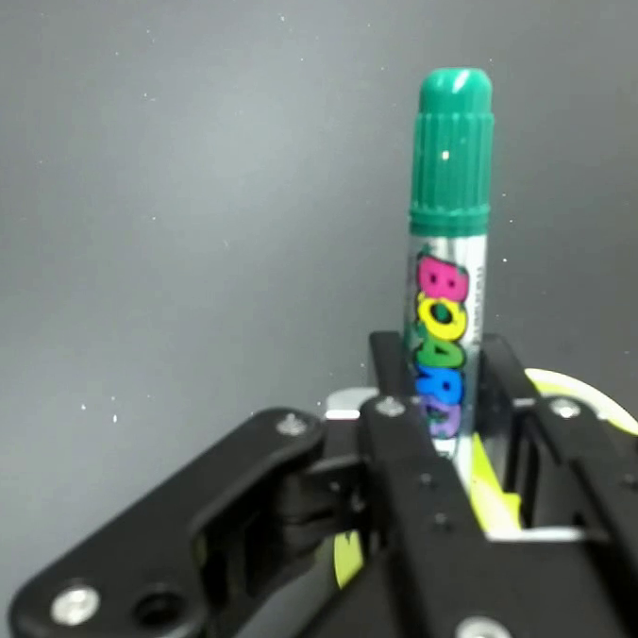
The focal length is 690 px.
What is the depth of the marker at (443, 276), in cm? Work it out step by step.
True size ≈ 1.7 cm
Opposite edges: (409, 275), (485, 279)
Apparent size = √((485 − 409)² + (279 − 275)²) = 76 px
Distance = focal length × true size ÷ apparent size = 690 × 1.7 ÷ 76 = 15.4 cm
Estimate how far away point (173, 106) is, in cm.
36.1
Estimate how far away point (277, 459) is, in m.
0.111
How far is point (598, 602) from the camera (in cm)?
8.5
